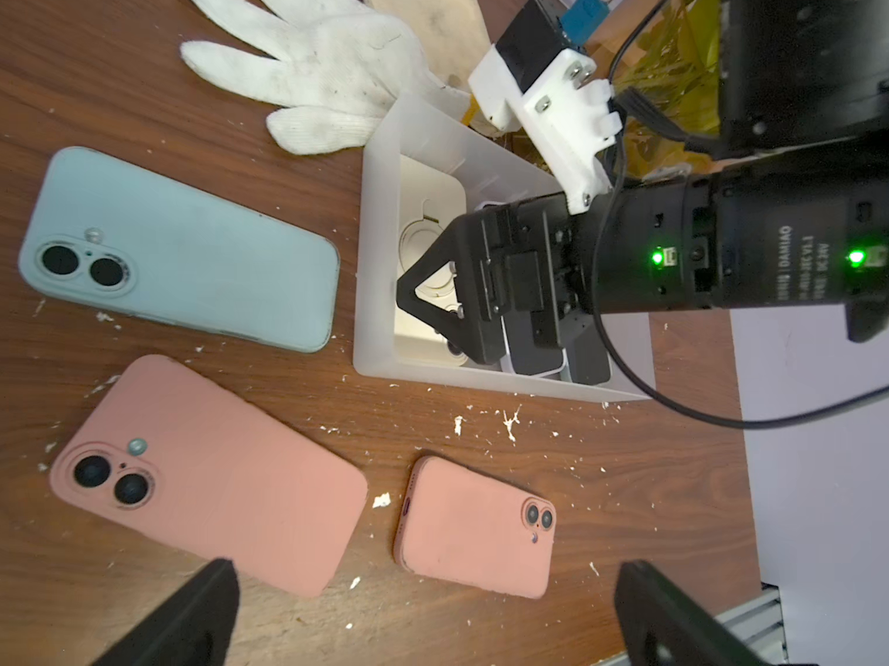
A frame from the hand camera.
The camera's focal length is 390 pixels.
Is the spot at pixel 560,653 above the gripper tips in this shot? no
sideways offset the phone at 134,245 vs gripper 15.2 cm to the left
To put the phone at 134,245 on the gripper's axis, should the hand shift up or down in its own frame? up
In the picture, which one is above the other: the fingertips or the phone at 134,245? the phone at 134,245
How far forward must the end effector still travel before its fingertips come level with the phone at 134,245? 14.4 cm
